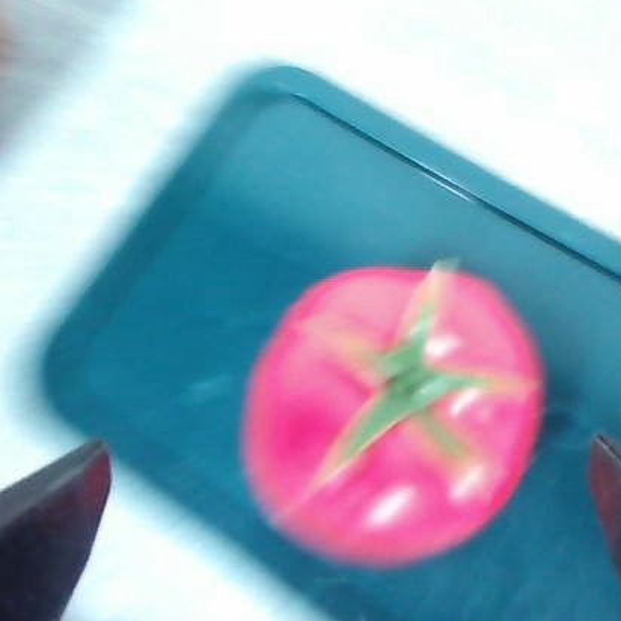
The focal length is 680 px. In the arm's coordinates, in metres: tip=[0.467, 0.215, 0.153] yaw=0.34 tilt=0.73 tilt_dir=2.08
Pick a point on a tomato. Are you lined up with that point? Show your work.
Tomato: pixel (392, 415)
Where the gripper would land if lowered straight down: (378, 481)
Offset right in the picture ≈ 0.004 m
Offset up in the picture ≈ 0.014 m
Picture right, in the arm's axes = (cos(yaw), sin(yaw)) = (cos(0.34), sin(0.34)) = (0.943, 0.333)
Picture up, in the arm's axes = (-sin(yaw), cos(yaw)) = (-0.333, 0.943)
Move = offset right × picture right + offset up × picture up = 0.004 × (0.943, 0.333) + 0.014 × (-0.333, 0.943) = (-0.001, 0.015) m
Goal = tip + move = (0.467, 0.215) + (-0.001, 0.015) = (0.466, 0.230) m
Distance to move = √((-0.001)² + 0.015²) = 0.015 m
Lined up (within 0.02 m)? 0.015 < 0.02, so yes
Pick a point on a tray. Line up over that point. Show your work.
Tray: pixel (157, 314)
Where the gripper would land if lowered straight down: (378, 481)
Offset right in the picture ≈ -0.087 m
Offset up in the picture ≈ 0.064 m
Picture right, in the arm's axes = (cos(yaw), sin(yaw)) = (cos(0.34), sin(0.34)) = (0.943, 0.333)
Picture up, in the arm's axes = (-sin(yaw), cos(yaw)) = (-0.333, 0.943)
Move = offset right × picture right + offset up × picture up = -0.087 × (0.943, 0.333) + 0.064 × (-0.333, 0.943) = (-0.103, 0.031) m
Goal = tip + move = (0.467, 0.215) + (-0.103, 0.031) = (0.364, 0.246) m
Distance to move = √((-0.103)² + 0.031²) = 0.108 m
Lined up to begin with (within 0.02 m)? 0.108 ≥ 0.02, so no
